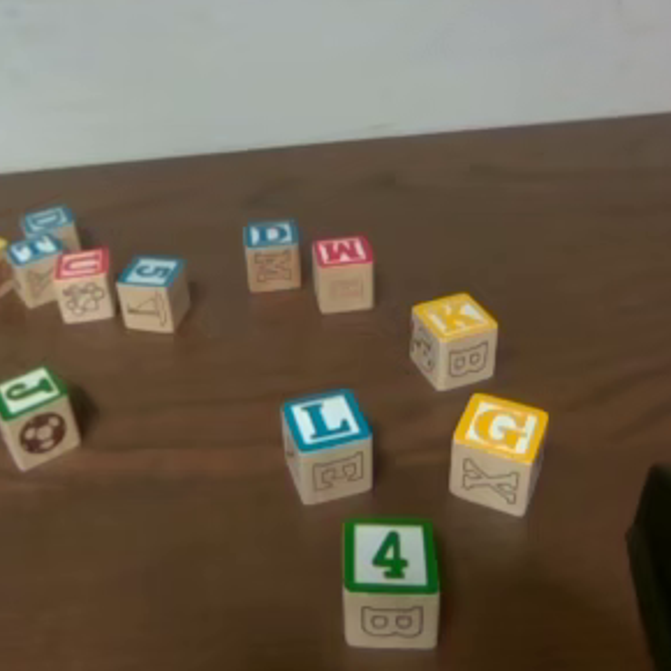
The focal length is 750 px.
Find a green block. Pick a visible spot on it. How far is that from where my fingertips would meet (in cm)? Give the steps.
Where the fingertips would meet: pixel (238, 545), depth ≈ 9.5 cm
Green block: pixel (389, 547), depth ≈ 24.9 cm
Ahead = object depth − fingertip depth = 24.9 − 9.5 = 15.4 cm
Right of the fingertips ≈ 5.0 cm
Down from the fingertips ≈ 5.8 cm
Total distance = √(ahead² + right² + down²) = √(15.4² + 5.0² + 5.8²) = 17.2 cm
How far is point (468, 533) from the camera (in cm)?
28.6
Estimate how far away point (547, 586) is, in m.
0.264
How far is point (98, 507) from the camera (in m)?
0.315
